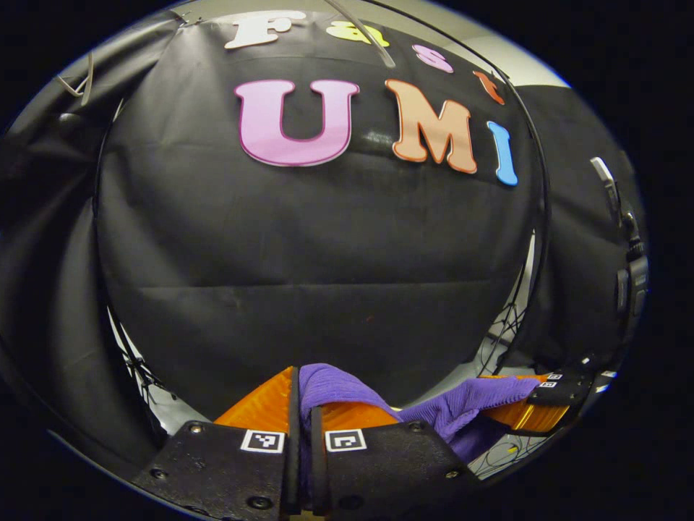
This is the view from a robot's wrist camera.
which of the spot at 397,427 and the spot at 405,263 does the camera see from farther away
a: the spot at 397,427
b: the spot at 405,263
b
Give the depth of the spot at 415,297 relative to the camera.
a: 8.3 in
b: 35.9 in
c: 22.0 in
d: 13.5 in
c
what is distance of the spot at 251,385 to the camera
a: 29.5 in
b: 18.2 in
b
Distance from camera to the spot at 293,353: does it exceed 30 in?
a: No
b: Yes
a
camera to the spot at 160,411 distance pls
a: 6.1 in
b: 20.2 in
c: 9.1 in
d: 13.5 in
b
Need depth of the spot at 400,307 from the camera.
a: 21.8 in
b: 42.1 in
a
